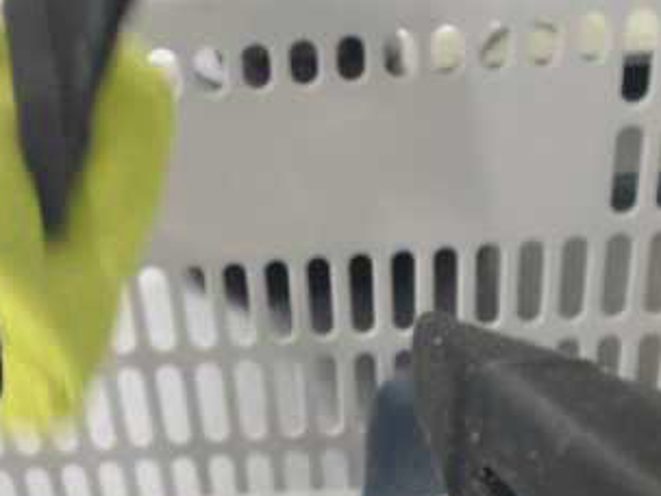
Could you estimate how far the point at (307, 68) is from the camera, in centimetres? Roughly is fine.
40 centimetres
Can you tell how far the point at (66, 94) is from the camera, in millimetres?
244 millimetres
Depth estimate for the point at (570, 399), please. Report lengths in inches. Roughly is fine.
5 inches
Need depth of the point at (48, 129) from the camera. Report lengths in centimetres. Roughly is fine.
25 centimetres
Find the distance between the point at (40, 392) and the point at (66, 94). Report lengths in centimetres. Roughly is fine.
5 centimetres
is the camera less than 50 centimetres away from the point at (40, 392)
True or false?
True
